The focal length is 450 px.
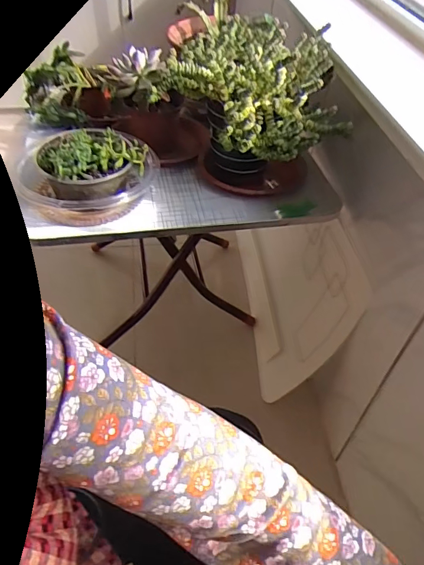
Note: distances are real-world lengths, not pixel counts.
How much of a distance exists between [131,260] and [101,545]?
0.98 m

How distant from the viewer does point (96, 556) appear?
0.46 metres

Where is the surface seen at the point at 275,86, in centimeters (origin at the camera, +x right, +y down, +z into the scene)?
(10.1, -31.1, 71.1)

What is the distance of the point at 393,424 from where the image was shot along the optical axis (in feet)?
2.46

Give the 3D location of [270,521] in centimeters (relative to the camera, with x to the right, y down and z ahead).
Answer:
(3.9, 16.0, 30.0)

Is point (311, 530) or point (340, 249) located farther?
point (340, 249)

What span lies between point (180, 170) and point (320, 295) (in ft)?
1.41

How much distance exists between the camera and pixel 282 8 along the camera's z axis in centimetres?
102.1

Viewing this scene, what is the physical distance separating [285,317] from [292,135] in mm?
571

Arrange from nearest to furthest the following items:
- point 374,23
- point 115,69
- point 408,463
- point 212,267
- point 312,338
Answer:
point 408,463 → point 115,69 → point 312,338 → point 374,23 → point 212,267

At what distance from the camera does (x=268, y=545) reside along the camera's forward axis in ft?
1.00

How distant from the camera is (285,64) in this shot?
66.8 centimetres

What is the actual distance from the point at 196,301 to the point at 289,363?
1.204 feet

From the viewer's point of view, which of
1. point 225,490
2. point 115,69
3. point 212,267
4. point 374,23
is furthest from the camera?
point 212,267

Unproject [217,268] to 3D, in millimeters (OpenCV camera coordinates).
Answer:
(17, -48, 1472)

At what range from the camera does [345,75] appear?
74.5 centimetres

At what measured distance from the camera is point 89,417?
0.817 feet

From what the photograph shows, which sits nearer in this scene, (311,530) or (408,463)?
(311,530)

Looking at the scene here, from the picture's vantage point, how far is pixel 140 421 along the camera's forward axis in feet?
0.87

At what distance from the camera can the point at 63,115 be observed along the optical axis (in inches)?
36.44

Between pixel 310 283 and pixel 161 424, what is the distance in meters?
0.86

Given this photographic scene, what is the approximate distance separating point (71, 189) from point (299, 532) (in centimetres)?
62.8

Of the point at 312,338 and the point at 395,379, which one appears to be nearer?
the point at 395,379
